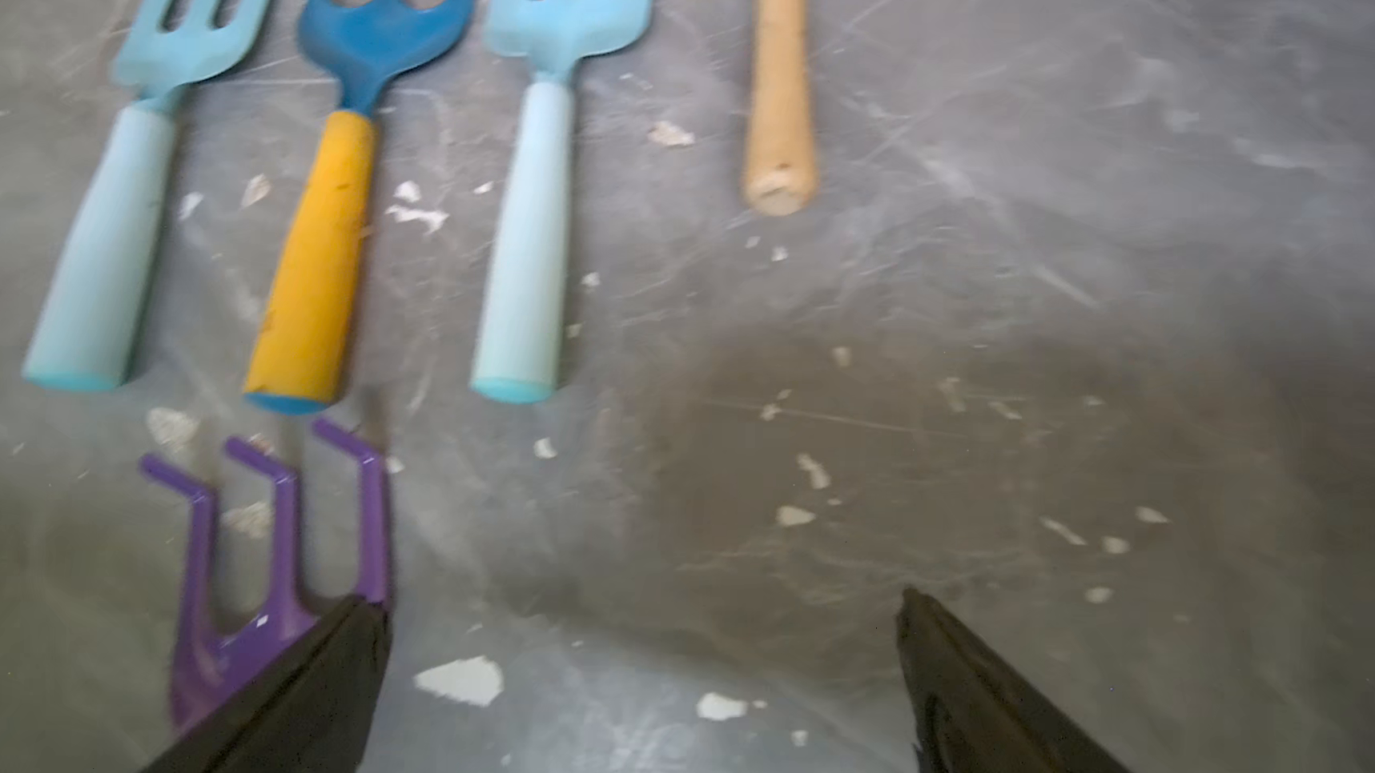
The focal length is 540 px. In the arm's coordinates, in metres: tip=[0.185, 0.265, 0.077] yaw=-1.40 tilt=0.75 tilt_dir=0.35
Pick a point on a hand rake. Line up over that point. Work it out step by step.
Hand rake: pixel (558, 28)
Where the gripper would land: (662, 559)
Gap right in the image ≈ -0.038 m
Gap up in the image ≈ 0.182 m
Image right, in the arm's axes = (cos(yaw), sin(yaw)) = (cos(-1.40), sin(-1.40)) = (0.170, -0.985)
Image up, in the arm's axes = (-sin(yaw), cos(yaw)) = (0.985, 0.170)
Move = gap right · image right + gap up · image up = -0.038 · (0.170, -0.985) + 0.182 · (0.985, 0.170) = (0.173, 0.068) m
New position = tip + move = (0.185, 0.265) + (0.173, 0.068) = (0.358, 0.333) m
Distance to move = √(0.173² + 0.068²) = 0.186 m
Lined up already (within 0.02 m)? 0.186 ≥ 0.02, so no
